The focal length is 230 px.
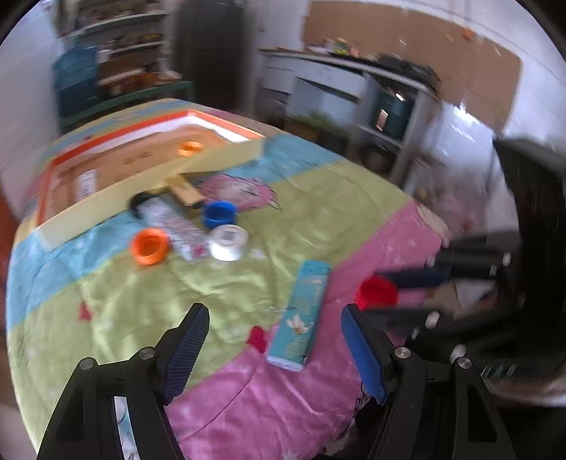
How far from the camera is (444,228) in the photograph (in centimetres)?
25.9

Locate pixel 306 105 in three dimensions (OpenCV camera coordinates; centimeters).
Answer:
(17.8, -91.8, 150.6)

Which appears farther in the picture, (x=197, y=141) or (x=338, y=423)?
(x=197, y=141)

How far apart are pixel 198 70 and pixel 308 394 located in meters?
2.508

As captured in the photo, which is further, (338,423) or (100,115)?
(100,115)

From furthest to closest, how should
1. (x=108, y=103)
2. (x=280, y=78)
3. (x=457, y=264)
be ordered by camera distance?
(x=280, y=78) > (x=108, y=103) > (x=457, y=264)

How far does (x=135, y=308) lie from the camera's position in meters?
0.128

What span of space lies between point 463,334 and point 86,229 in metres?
0.314

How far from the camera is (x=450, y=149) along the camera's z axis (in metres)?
1.183

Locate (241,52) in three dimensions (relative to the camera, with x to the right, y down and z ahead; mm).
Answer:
(-435, -1963, 1916)

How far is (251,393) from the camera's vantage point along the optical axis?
0.341 ft

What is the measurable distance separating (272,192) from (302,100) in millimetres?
1507

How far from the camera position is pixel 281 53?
47.40 inches

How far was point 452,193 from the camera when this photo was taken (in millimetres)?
840

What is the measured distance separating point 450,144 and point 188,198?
1658 millimetres

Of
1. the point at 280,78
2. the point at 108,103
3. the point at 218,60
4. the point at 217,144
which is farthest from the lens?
the point at 218,60

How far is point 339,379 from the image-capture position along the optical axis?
11.4 centimetres

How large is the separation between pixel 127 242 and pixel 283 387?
0.172 m

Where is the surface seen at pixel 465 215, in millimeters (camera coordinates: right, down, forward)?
(797, -80, 764)

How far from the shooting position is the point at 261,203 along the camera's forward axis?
234 mm

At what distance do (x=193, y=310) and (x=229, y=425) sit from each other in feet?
0.228

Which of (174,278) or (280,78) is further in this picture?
(280,78)

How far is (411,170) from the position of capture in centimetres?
122.4
